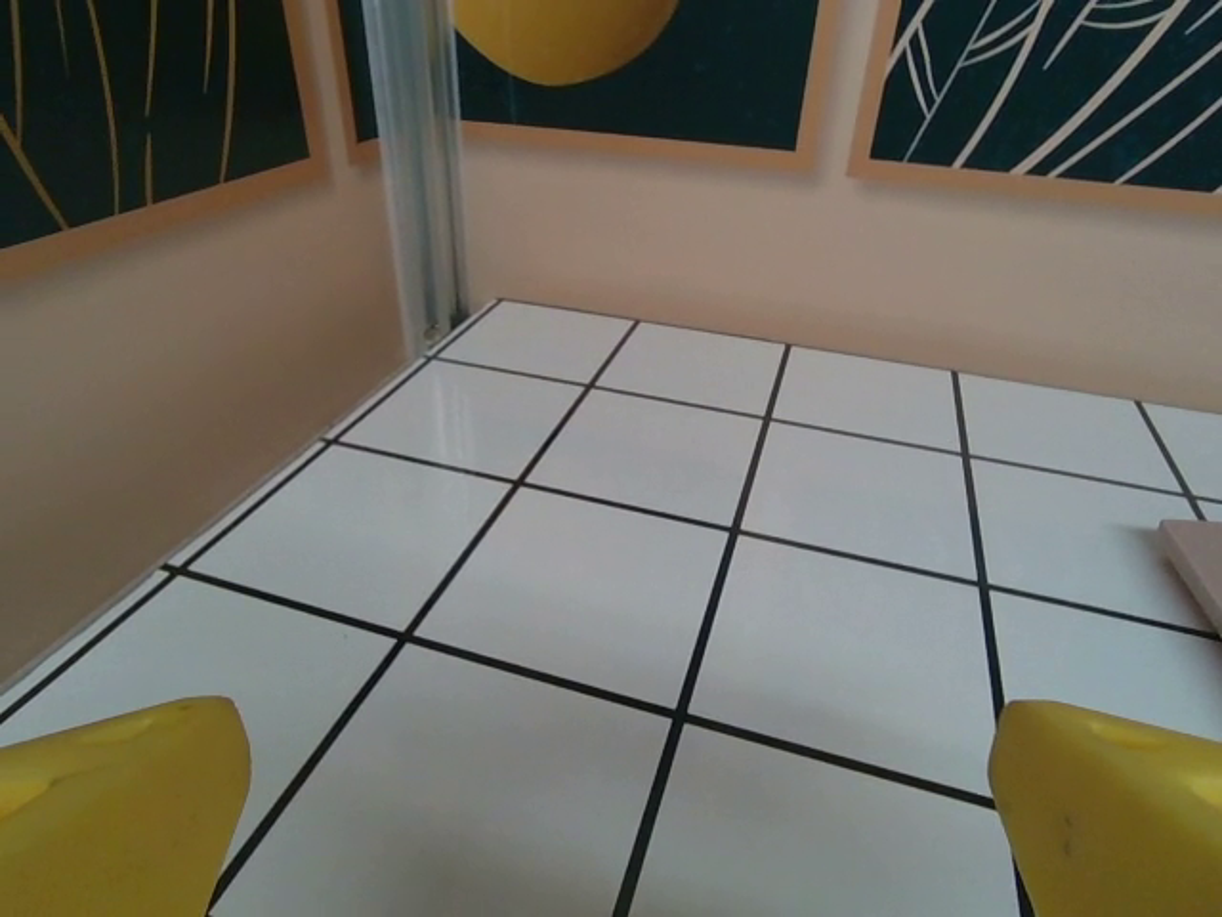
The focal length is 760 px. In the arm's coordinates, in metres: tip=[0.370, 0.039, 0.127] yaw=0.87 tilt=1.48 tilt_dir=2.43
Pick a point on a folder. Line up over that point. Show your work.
Folder: at (1200, 566)
Going straight down, the gripper lands: below the picture
Offset right in the picture ≈ 0.230 m
Offset up in the picture ≈ 0.163 m
Picture right, in the arm's axes = (cos(yaw), sin(yaw)) = (cos(0.87), sin(0.87)) = (0.645, 0.764)
Picture up, in the arm's axes = (-sin(yaw), cos(yaw)) = (-0.764, 0.645)
Move = offset right × picture right + offset up × picture up = 0.230 × (0.645, 0.764) + 0.163 × (-0.764, 0.645) = (0.024, 0.281) m
New position = tip + move = (0.370, 0.039) + (0.024, 0.281) = (0.394, 0.320) m
Distance to move = √(0.024² + 0.281²) = 0.282 m
Lined up to begin with (within 0.02 m)? 0.282 ≥ 0.02, so no
